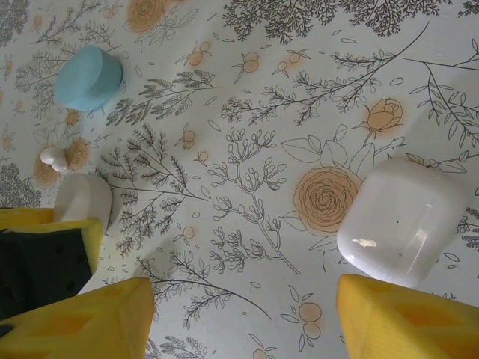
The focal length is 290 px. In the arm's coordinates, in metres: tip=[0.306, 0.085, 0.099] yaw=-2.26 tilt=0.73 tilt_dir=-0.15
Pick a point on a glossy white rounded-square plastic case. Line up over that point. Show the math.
Glossy white rounded-square plastic case: at (404, 221)
Spot straight below the gripper: (305, 262)
Gap right in the picture ≈ 0.053 m
Gap up in the picture ≈ 0.023 m
Picture right, in the arm's axes = (cos(yaw), sin(yaw)) = (cos(-2.26), sin(-2.26)) = (-0.636, -0.772)
Picture up, in the arm's axes = (-sin(yaw), cos(yaw)) = (0.772, -0.636)
Move = gap right × picture right + gap up × picture up = 0.053 × (-0.636, -0.772) + 0.023 × (0.772, -0.636) = (-0.016, -0.056) m
Target = tip + move = (0.306, 0.085) + (-0.016, -0.056) = (0.290, 0.029) m
Length of the move = √((-0.016)² + (-0.056)²) = 0.058 m
Lined up to begin with (within 0.02 m)? 0.058 ≥ 0.02, so no
